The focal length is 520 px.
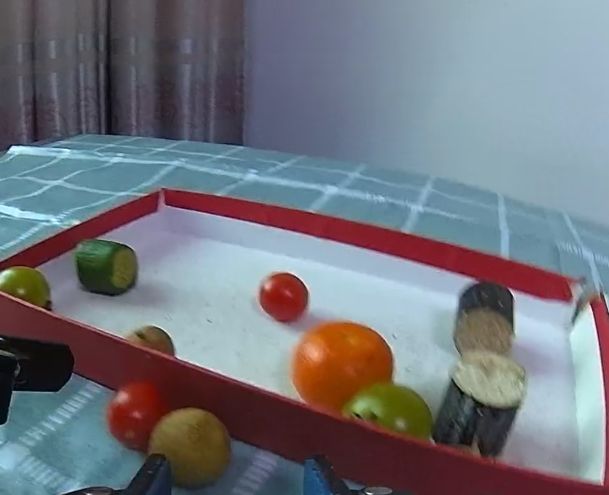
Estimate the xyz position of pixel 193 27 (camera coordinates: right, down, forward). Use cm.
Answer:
(-26.6, -57.9, 125.6)

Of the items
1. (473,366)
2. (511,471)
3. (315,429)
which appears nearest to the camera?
(511,471)

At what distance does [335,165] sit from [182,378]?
20.12 inches

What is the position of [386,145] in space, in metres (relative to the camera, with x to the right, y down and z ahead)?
(0.199, -0.246, 1.236)

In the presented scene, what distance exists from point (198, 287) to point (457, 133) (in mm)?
960

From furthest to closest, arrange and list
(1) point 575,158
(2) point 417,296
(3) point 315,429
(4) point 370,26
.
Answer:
1. (4) point 370,26
2. (1) point 575,158
3. (2) point 417,296
4. (3) point 315,429

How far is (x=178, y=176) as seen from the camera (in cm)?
54.8

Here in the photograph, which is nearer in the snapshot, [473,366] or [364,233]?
[473,366]

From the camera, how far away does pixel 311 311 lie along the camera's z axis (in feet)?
0.983

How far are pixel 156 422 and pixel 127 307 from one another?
0.384ft

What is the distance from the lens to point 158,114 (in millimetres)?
1238

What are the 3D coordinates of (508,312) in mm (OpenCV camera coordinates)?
(108, 30, 262)

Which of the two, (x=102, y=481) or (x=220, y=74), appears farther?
(x=220, y=74)

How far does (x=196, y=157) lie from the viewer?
665 millimetres

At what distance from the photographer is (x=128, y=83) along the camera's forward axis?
3.559 feet

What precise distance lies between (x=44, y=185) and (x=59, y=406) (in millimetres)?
382

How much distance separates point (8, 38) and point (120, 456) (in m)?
0.992

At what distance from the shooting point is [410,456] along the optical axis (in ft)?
0.537

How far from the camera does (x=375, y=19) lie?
116.0cm

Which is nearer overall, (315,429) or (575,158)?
(315,429)

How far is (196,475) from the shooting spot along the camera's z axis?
16.3cm

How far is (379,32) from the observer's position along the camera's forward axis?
1.166 meters
